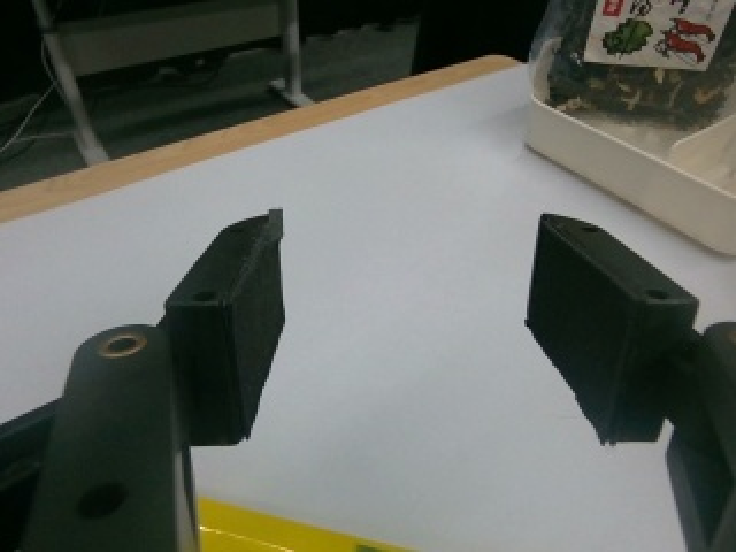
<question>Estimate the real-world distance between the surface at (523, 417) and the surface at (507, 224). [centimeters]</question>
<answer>17.3 cm</answer>
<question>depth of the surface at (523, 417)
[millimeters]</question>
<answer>268 mm</answer>
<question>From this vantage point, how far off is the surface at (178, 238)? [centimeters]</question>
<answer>36.0 cm</answer>
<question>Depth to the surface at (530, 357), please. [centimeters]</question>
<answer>29.8 cm</answer>
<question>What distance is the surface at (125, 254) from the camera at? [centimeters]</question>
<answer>34.4 cm</answer>
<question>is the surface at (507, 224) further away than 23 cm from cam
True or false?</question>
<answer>true</answer>
